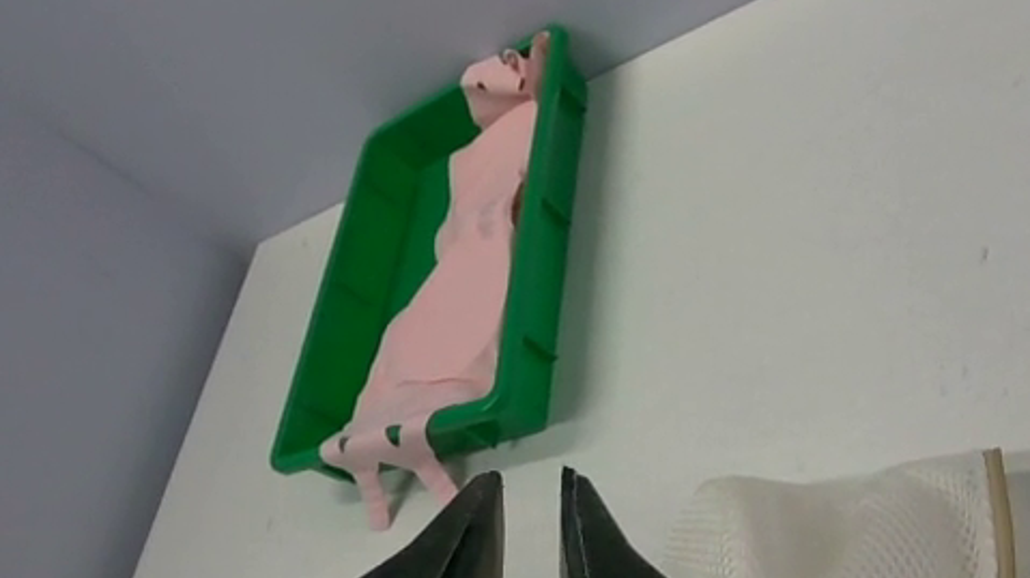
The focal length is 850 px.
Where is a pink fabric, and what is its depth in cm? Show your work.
Pixel: (439, 351)
Edge pixels: (370, 517), (545, 57)
Apparent span = √((545 − 370)² + (517 − 57)²) = 492 px
Physical span ≈ 40.0 cm
Distance from the camera = focal length × physical span ÷ apparent span = 850 × 40.0 ÷ 492 = 69.1 cm
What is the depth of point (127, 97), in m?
0.859
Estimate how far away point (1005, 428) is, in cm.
39.0
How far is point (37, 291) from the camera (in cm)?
87.6
